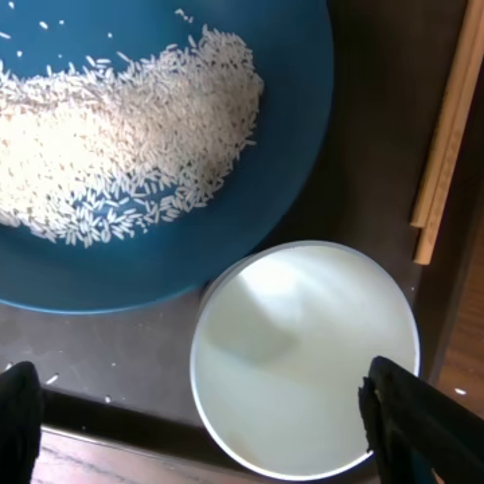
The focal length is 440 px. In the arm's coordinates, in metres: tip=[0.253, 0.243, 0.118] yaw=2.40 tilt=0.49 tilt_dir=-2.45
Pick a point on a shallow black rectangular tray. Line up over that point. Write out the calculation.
Shallow black rectangular tray: pixel (120, 404)
Going straight down, the gripper lands at: (184, 356)
Gap right in the picture ≈ -0.029 m
Gap up in the picture ≈ -0.041 m
Picture right, in the arm's axes = (cos(yaw), sin(yaw)) = (cos(2.40), sin(2.40)) = (-0.737, 0.675)
Picture up, in the arm's axes = (-sin(yaw), cos(yaw)) = (-0.675, -0.737)
Move = gap right · picture right + gap up · picture up = -0.029 · (-0.737, 0.675) + (-0.041) · (-0.675, -0.737) = (0.049, 0.011) m
Target = tip + move = (0.253, 0.243) + (0.049, 0.011) = (0.302, 0.254) m
Distance to move = √(0.049² + 0.011²) = 0.050 m
Lined up to begin with (within 0.02 m)? 0.050 ≥ 0.02, so no
